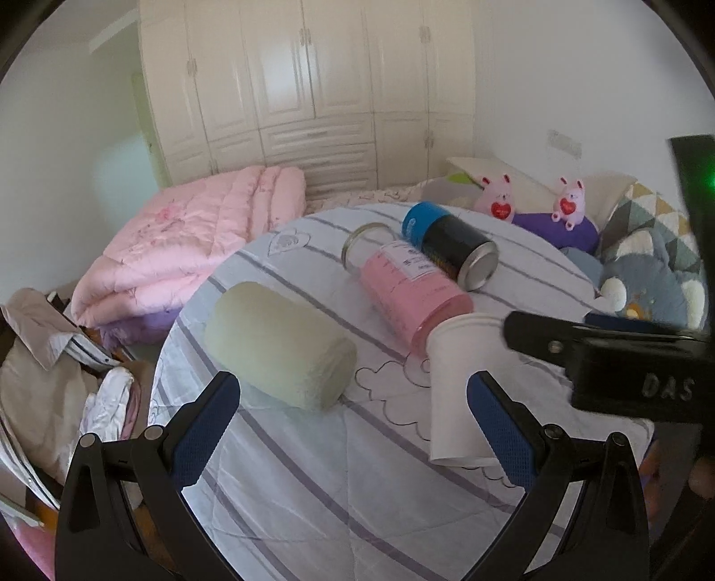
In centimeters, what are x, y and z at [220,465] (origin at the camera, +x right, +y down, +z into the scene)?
(-10.1, 13.3, 16.6)

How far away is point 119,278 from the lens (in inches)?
28.24

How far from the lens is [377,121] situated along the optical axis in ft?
5.49

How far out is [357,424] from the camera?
0.19 metres

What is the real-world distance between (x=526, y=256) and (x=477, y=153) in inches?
76.73

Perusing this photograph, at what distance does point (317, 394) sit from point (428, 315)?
9.8 cm

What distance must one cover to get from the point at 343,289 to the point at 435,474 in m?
0.21

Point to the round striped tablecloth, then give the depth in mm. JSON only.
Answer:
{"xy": [313, 490], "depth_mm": 154}

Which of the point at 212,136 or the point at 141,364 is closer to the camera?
the point at 141,364

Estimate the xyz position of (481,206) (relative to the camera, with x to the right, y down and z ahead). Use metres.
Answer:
(0.347, -0.235, 0.654)

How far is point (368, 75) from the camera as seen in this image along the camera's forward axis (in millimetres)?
1445

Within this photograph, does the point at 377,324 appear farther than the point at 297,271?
No

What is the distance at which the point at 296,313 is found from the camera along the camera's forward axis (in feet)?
0.67

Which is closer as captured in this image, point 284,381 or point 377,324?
point 284,381

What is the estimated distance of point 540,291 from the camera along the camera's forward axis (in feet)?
0.92

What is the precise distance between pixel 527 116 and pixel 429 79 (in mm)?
774

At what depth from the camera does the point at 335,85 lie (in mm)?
1477

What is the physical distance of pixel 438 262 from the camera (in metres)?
0.29
